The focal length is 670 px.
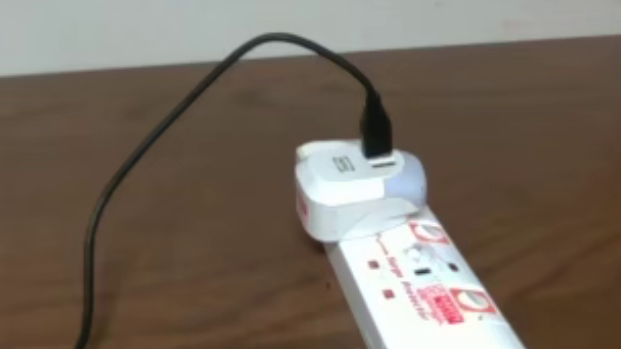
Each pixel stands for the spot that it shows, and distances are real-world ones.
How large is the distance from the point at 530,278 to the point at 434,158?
13.4 centimetres

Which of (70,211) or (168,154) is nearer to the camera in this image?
(70,211)

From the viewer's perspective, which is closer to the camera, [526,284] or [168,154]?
[526,284]

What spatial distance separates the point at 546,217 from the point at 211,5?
343mm

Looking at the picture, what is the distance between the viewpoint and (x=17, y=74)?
1.910 ft

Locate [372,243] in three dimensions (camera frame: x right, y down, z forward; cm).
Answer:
(3.3, 3.6, 34.9)

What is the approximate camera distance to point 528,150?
492 millimetres

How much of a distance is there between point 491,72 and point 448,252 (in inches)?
12.33

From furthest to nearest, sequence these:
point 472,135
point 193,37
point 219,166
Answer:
1. point 193,37
2. point 472,135
3. point 219,166

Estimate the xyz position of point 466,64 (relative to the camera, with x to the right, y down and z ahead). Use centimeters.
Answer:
(14.8, -10.5, 62.6)

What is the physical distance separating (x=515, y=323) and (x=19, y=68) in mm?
466

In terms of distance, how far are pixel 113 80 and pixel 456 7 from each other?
332 mm

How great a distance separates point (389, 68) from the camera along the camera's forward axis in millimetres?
616

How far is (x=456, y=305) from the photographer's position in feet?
1.027

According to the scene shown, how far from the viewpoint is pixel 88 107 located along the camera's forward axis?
532 mm

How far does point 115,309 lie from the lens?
13.50 inches

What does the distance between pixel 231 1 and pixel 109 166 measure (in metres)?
0.213

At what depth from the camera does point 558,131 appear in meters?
0.518

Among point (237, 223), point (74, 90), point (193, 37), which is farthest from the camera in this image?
point (193, 37)

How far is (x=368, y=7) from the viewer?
0.624 meters

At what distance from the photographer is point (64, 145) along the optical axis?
481mm

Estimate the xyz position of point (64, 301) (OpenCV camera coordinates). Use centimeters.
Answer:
(-12.8, 6.6, 34.7)

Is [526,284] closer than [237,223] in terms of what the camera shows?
Yes
